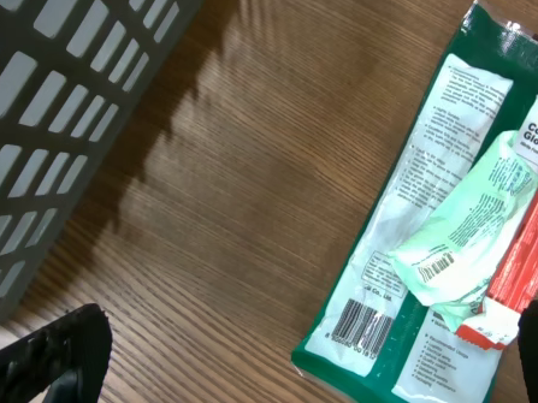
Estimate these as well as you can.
Getting the TCP in line with the grey basket at 53,40 takes 11.4 cm left and 5.6 cm up.
The off-center distance of the green packet at 379,349 from the gripper centerline is 4.4 cm right.
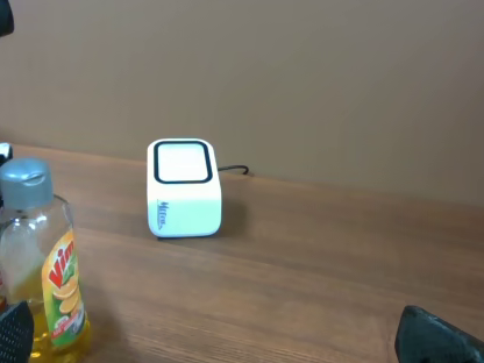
The off-center distance of the bottle at 34,230 from the gripper centerline is 11.8 cm left.
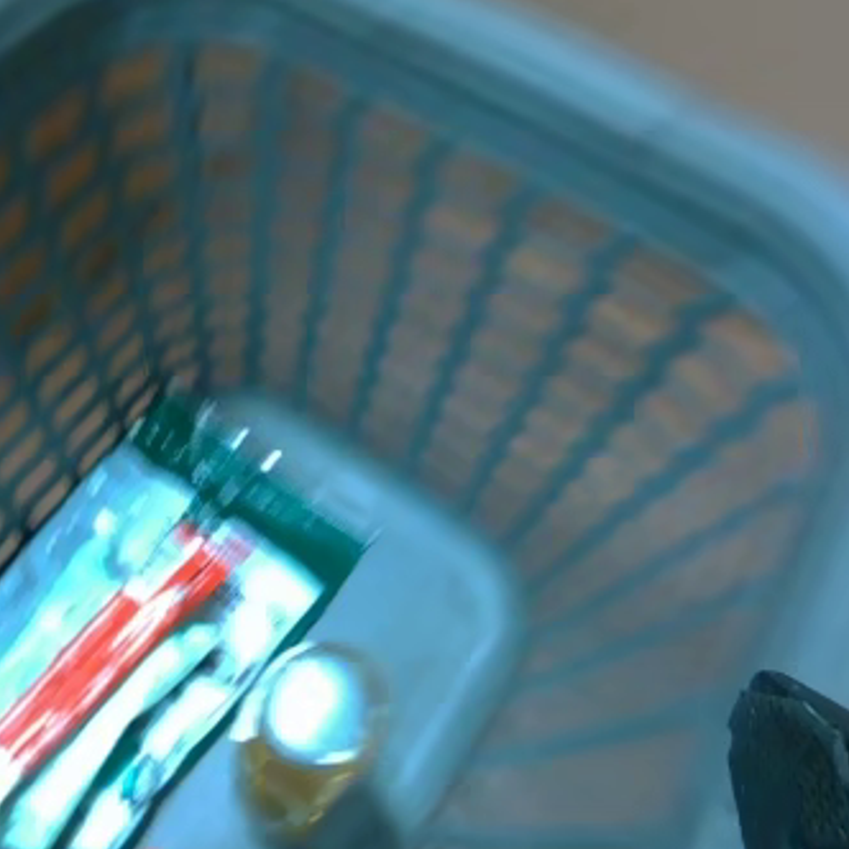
The off-center distance of the basket at 292,187 from the gripper centerline is 0.8 cm left.
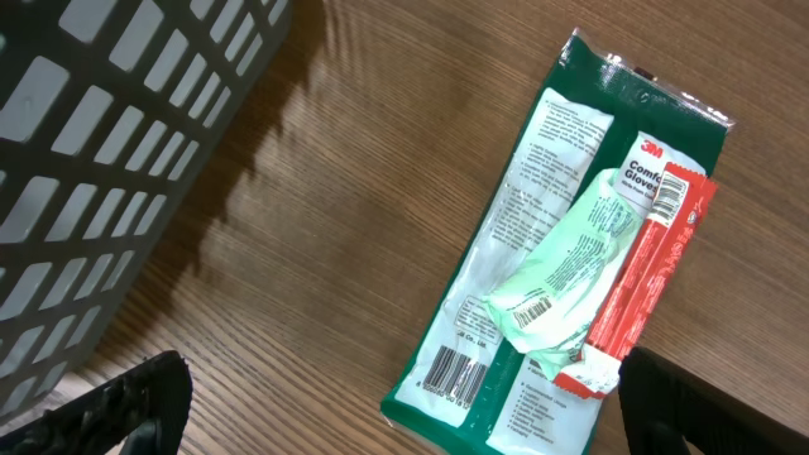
The off-center distance of the green packet at 473,398 from the gripper centerline is 4.4 cm right.
